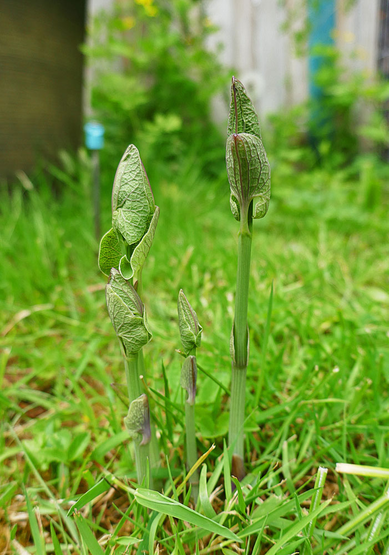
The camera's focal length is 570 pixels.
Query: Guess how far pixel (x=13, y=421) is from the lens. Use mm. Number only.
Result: 463
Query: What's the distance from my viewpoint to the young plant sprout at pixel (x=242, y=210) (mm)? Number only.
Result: 287
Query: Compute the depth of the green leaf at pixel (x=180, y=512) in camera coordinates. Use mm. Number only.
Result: 287
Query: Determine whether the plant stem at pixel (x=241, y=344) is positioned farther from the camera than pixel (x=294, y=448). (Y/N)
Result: N
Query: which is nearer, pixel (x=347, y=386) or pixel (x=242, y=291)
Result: pixel (x=242, y=291)
